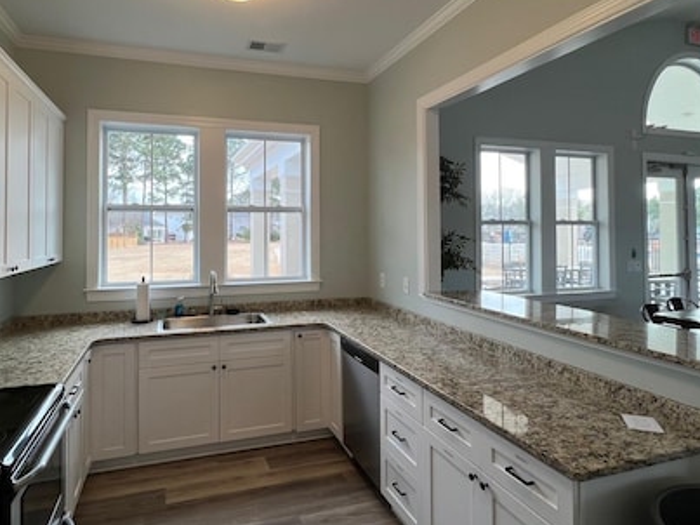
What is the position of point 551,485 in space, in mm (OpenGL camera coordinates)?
(593, -658, -1457)

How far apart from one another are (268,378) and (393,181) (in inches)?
68.6

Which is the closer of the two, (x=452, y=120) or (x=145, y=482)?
(x=145, y=482)

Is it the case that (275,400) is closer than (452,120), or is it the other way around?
(275,400)

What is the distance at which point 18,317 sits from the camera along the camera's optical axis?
120 inches

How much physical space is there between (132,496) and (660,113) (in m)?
5.99

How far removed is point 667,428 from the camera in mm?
1647

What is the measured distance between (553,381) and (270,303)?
2265 mm

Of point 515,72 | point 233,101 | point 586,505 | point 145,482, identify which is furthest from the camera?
point 233,101

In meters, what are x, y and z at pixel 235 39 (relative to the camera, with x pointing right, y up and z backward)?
(-0.84, 1.62, -3.05)

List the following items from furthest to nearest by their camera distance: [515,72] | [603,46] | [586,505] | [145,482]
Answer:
[603,46] > [145,482] > [515,72] > [586,505]

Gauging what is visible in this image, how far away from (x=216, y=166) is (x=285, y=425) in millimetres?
2042

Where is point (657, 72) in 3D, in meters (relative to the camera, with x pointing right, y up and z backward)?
(3.20, 2.03, -4.81)

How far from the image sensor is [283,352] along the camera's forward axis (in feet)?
10.6

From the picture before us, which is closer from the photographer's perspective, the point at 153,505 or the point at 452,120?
the point at 153,505

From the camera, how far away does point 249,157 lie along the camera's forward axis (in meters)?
3.76

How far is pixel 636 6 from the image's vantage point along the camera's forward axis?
1.67 meters

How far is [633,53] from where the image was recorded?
4.69 m

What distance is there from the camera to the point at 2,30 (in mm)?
2655

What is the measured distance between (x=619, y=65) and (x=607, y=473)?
4.66 meters

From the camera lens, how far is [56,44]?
2.97 m

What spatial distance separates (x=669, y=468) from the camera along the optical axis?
150 centimetres

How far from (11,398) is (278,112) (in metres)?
2.73
